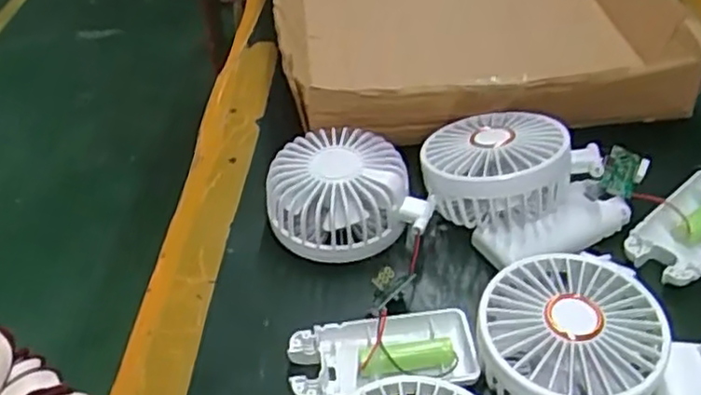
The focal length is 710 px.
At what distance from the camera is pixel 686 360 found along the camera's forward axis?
0.361 metres

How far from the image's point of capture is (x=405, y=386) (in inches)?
12.77

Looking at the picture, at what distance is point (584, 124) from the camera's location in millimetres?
489

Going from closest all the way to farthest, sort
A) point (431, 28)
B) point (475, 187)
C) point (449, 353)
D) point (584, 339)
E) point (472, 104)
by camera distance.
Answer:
point (584, 339) → point (449, 353) → point (475, 187) → point (472, 104) → point (431, 28)

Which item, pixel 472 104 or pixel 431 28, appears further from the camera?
pixel 431 28

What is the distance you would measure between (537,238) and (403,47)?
907mm

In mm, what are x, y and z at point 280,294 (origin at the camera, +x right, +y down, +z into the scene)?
(-41, 57, 416)

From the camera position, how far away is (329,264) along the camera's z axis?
427mm

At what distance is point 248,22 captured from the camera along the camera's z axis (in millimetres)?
636

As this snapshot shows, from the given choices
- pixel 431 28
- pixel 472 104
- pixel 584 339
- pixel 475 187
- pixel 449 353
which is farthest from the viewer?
pixel 431 28

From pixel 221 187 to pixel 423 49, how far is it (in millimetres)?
864

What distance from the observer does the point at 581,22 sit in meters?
1.200

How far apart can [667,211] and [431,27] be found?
34.52 inches

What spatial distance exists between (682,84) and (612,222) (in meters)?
0.120

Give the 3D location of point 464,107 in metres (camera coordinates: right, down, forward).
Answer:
(0.073, -0.058, 0.456)

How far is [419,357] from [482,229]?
0.328 ft

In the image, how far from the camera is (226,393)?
367mm

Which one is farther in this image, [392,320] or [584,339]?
[392,320]

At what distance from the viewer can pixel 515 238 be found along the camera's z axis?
0.417m

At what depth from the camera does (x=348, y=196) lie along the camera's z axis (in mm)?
416

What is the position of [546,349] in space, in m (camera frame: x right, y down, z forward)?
(0.092, 0.071, 0.332)

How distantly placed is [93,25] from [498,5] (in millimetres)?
1432

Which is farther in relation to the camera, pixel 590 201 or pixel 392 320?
pixel 590 201
